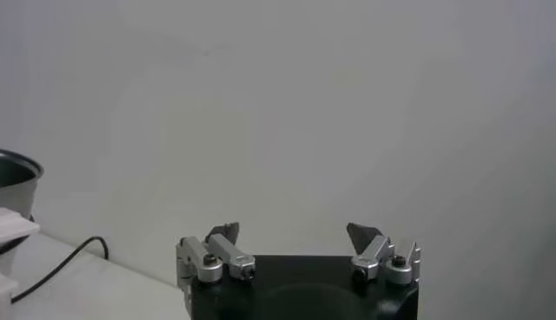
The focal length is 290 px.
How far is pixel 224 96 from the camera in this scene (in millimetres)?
549

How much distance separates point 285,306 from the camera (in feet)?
0.405

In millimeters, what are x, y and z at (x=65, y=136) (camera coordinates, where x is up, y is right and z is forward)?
(56, -477, 624)

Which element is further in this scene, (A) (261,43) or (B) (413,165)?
(A) (261,43)

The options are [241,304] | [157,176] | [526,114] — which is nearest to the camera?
[241,304]

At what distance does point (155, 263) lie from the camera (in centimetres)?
58.0

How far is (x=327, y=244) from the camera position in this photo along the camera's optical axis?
1.688 ft

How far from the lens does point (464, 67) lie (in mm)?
460

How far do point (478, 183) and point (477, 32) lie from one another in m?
0.244

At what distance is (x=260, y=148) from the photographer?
53.6 cm

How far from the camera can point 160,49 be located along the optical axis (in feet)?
1.893

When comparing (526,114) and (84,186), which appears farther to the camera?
(84,186)

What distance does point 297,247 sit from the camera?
525 mm

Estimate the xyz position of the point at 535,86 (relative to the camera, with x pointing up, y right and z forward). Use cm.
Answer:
(11.6, 39.7, 44.1)

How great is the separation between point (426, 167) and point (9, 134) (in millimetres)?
892

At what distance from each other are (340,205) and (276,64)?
282mm

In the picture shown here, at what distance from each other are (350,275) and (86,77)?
69.4cm

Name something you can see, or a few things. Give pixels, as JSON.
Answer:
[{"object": "black cable", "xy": [59, 267]}]
